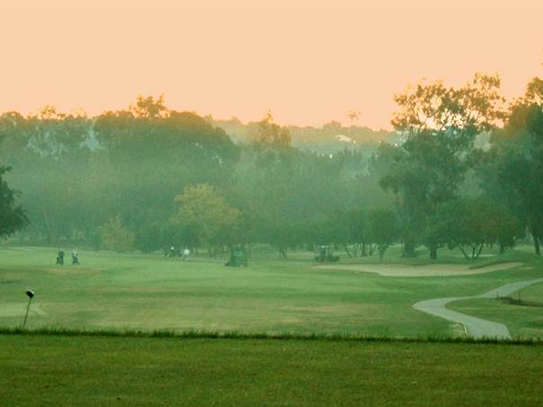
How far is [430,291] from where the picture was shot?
214 feet

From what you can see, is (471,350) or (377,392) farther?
(471,350)

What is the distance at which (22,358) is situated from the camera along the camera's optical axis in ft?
39.2

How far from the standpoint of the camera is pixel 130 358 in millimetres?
12059

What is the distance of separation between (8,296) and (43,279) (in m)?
18.0

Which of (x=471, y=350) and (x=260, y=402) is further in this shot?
(x=471, y=350)

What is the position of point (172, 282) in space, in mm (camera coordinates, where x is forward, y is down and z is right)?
(70820, 4871, -6086)

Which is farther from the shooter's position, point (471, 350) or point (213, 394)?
point (471, 350)

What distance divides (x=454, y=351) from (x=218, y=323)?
27.5 meters

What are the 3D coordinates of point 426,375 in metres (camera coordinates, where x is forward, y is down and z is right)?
(10.77, 1.60, 1.44)

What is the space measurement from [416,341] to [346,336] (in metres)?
1.04

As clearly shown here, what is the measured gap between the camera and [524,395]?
964cm

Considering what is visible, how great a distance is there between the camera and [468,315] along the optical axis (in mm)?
45906

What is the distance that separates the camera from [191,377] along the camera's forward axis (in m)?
10.6

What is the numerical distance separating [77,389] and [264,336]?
458cm

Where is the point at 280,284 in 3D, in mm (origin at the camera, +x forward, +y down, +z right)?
(70014, 4921, 542)

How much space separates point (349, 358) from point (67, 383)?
10.6 feet

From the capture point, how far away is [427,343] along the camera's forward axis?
13.4 metres

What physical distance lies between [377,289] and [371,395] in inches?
2250

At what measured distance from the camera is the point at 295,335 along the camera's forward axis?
14.4 metres

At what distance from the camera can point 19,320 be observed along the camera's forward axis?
39954 millimetres
